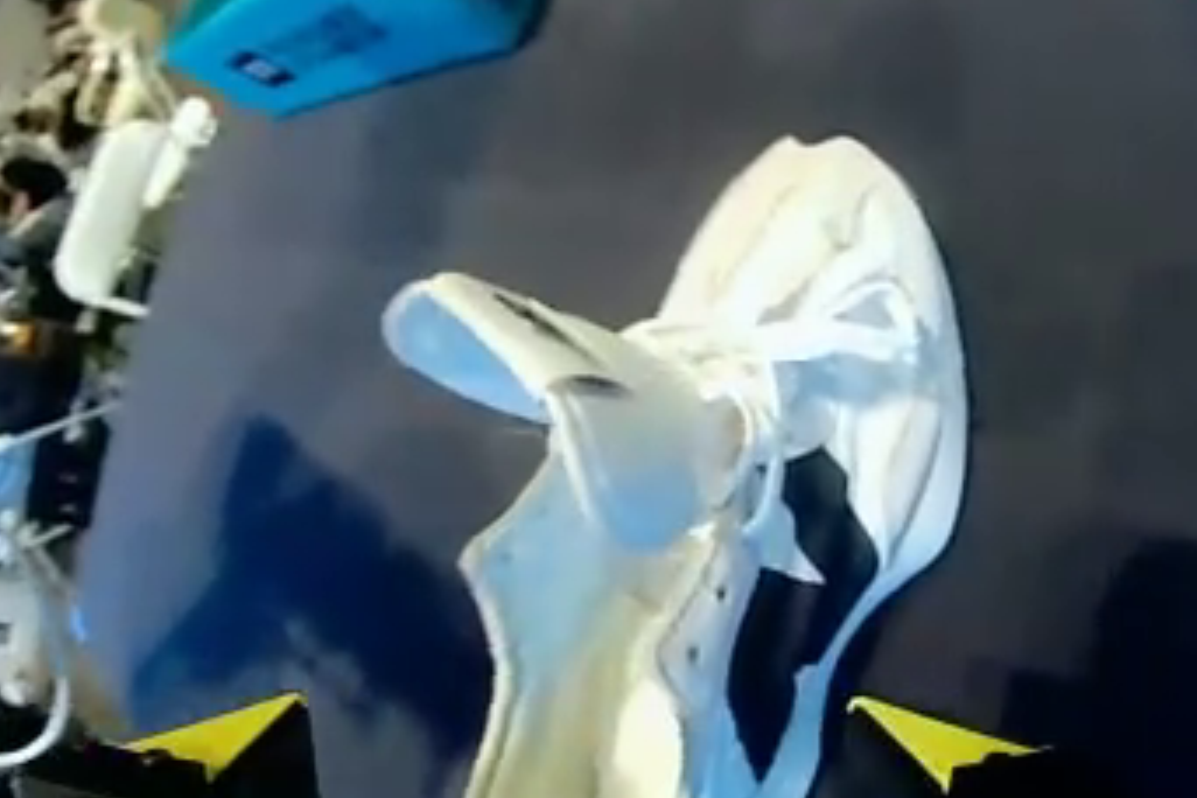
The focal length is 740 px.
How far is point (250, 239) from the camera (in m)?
0.62
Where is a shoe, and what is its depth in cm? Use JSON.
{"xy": [754, 474], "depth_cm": 17.3}
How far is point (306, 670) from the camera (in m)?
0.44
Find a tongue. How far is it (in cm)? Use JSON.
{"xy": [638, 439], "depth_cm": 13.7}
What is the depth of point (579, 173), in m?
0.37
